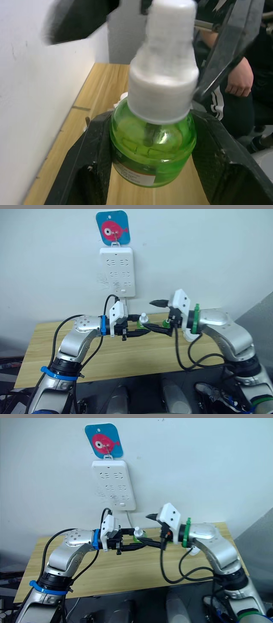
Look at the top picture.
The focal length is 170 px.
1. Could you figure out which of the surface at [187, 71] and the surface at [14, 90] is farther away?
surface at [14, 90]
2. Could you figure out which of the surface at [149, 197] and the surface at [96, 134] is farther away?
surface at [149, 197]
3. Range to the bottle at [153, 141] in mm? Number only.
65
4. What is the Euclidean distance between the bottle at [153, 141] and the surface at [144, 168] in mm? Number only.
13
